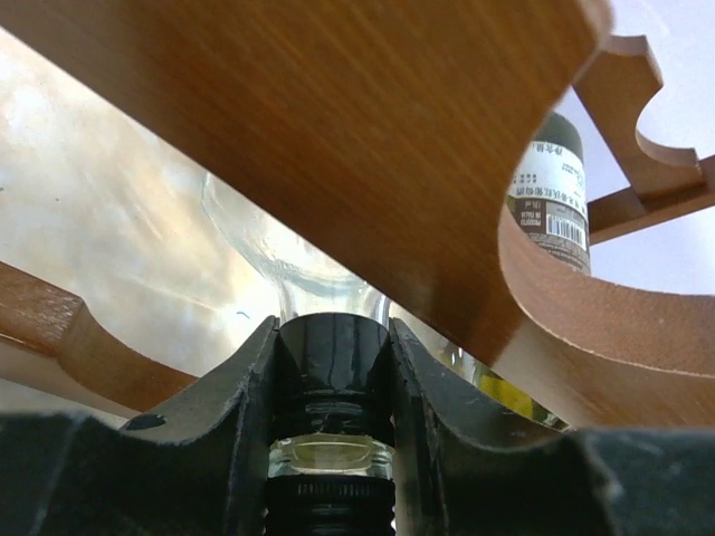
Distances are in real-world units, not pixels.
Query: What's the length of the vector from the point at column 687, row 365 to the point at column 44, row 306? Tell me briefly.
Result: About 12.1 centimetres, straight-line.
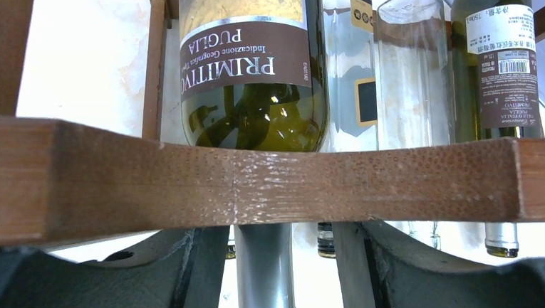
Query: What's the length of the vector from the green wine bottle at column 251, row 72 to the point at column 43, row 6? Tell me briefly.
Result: About 29.6 centimetres, straight-line.
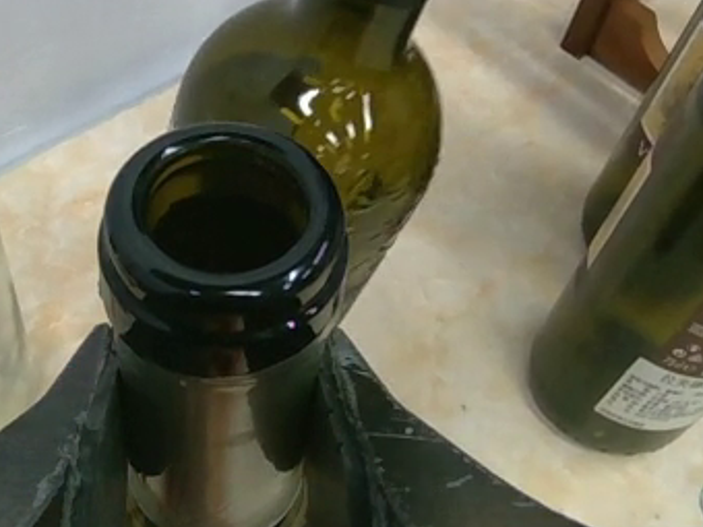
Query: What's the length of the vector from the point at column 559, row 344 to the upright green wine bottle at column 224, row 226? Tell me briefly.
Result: About 30.4 centimetres, straight-line.
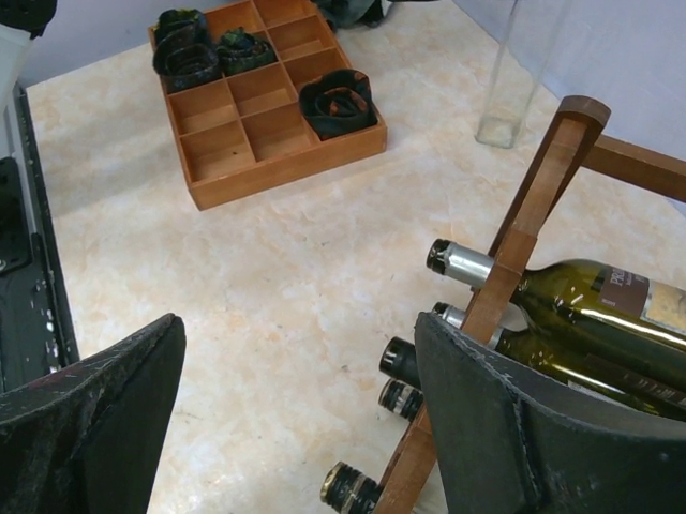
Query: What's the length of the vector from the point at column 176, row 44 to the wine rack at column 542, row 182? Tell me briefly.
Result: About 57.0 centimetres, straight-line.
